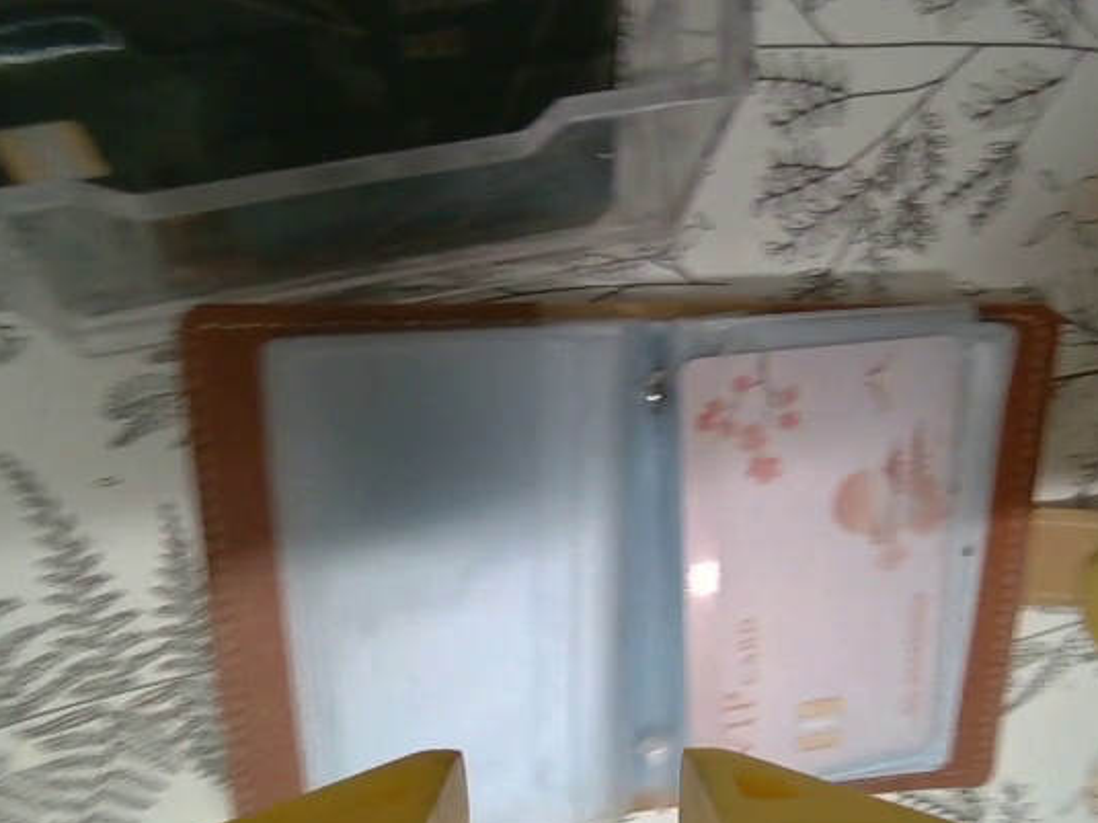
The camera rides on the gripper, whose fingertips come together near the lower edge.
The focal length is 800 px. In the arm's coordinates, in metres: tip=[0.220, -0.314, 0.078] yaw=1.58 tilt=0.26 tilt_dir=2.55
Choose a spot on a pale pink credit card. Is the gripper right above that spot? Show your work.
Pale pink credit card: pixel (830, 544)
Spot straight below the gripper: (529, 621)
Error right in the image ~ 0.057 m
Error up in the image ~ 0.010 m
Image right, in the arm's axes = (cos(yaw), sin(yaw)) = (cos(1.58), sin(1.58)) = (-0.009, 1.000)
Image up, in the arm's axes = (-sin(yaw), cos(yaw)) = (-1.000, -0.009)
Move = error right * image right + error up * image up = 0.057 * (-0.009, 1.000) + 0.010 * (-1.000, -0.009) = (-0.011, 0.057) m
Target = tip + move = (0.220, -0.314) + (-0.011, 0.057) = (0.209, -0.257) m
Length of the move = sqrt((-0.011)**2 + 0.057**2) = 0.058 m
Lined up (within 0.02 m)? 0.058 >= 0.02, so no
